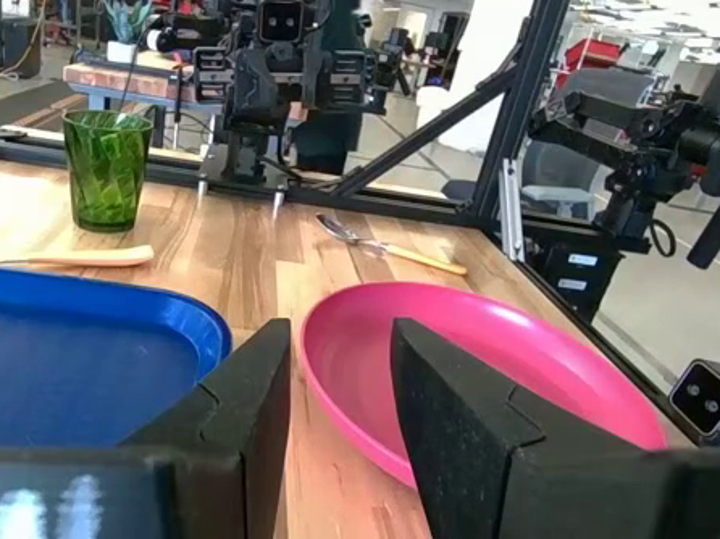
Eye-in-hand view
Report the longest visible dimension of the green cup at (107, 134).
5.1 inches
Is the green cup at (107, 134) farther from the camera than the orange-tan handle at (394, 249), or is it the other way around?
The orange-tan handle
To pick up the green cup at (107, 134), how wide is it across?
2.9 inches
